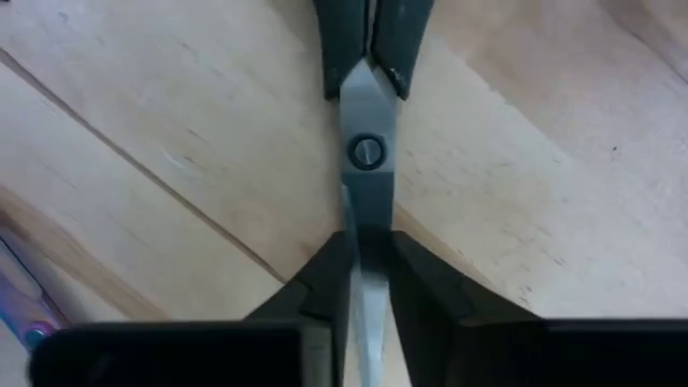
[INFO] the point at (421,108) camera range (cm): 9.6
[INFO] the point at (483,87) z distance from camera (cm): 9.5
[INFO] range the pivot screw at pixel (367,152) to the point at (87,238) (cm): 8.7
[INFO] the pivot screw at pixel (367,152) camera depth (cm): 9.1
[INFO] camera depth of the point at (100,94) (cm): 9.7
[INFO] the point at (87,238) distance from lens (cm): 10.4
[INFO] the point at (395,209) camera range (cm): 10.1
